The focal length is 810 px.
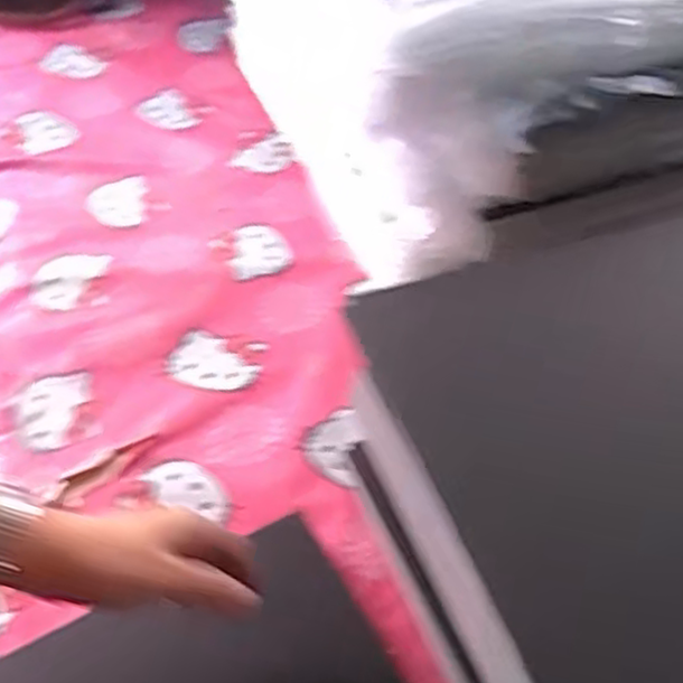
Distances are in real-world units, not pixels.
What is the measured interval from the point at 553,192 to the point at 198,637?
1.448 feet

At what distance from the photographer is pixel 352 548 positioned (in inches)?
25.12

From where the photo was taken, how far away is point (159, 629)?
552 millimetres

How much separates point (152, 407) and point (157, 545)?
0.854 ft

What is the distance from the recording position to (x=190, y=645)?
21.74 inches

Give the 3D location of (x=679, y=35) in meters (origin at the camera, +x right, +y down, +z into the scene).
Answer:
(0.283, -0.255, 0.685)

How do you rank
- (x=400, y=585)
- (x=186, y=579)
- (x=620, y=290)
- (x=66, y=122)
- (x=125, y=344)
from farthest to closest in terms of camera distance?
1. (x=66, y=122)
2. (x=620, y=290)
3. (x=125, y=344)
4. (x=400, y=585)
5. (x=186, y=579)

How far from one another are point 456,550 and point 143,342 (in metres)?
0.37

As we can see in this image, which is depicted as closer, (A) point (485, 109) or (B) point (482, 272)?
(A) point (485, 109)

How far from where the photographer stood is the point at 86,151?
92.3cm

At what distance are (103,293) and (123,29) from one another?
0.47m

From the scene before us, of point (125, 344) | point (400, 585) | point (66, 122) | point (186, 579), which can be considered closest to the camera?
point (186, 579)

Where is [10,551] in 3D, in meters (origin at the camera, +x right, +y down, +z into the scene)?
(-0.176, 0.112, 0.428)

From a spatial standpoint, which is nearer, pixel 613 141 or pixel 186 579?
pixel 186 579

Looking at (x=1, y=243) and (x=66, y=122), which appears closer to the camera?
(x=1, y=243)

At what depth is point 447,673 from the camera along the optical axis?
56.8 cm

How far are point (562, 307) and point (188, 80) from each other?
527 mm

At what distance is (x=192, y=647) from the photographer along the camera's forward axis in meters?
0.55

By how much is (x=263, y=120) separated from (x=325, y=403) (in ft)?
1.31

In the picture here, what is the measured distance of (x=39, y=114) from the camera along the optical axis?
94.2cm

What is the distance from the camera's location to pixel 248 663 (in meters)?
0.55

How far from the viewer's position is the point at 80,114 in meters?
0.96

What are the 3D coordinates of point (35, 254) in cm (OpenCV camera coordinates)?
(-30.9, -8.6, 82.7)
